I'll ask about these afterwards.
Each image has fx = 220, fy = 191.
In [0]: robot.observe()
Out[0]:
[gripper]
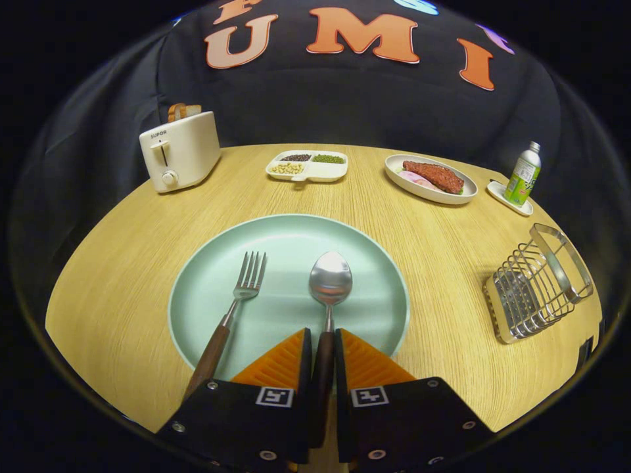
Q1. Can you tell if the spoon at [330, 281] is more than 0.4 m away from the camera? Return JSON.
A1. {"result": false}

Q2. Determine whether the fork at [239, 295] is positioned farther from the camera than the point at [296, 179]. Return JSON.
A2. {"result": false}

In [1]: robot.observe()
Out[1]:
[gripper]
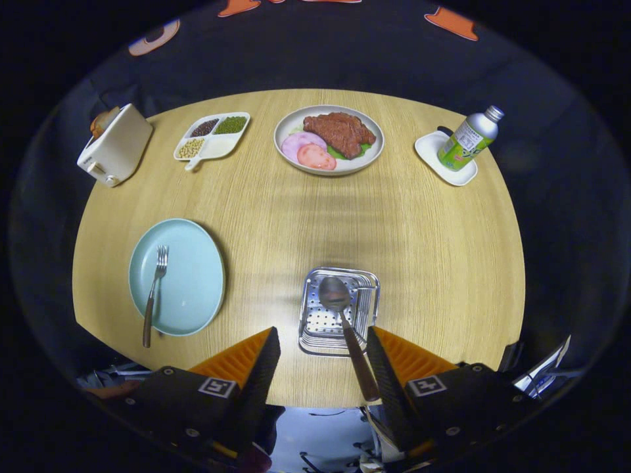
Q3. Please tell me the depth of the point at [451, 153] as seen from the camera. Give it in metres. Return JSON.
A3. {"result_m": 0.301}

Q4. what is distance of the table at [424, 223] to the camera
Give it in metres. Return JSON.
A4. {"result_m": 0.318}

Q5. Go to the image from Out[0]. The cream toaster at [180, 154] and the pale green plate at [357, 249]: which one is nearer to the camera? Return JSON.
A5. {"result": "pale green plate"}

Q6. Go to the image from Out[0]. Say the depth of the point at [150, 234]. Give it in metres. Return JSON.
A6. {"result_m": 0.262}

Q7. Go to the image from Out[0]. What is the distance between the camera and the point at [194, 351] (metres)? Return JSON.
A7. {"result_m": 0.125}

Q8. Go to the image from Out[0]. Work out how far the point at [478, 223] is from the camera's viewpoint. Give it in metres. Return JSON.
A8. {"result_m": 0.283}

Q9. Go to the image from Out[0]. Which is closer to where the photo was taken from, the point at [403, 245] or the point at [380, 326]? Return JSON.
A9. {"result": "point at [380, 326]"}

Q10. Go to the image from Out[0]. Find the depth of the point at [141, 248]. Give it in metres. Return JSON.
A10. {"result_m": 0.237}

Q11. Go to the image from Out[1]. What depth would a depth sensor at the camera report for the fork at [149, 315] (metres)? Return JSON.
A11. {"result_m": 0.236}

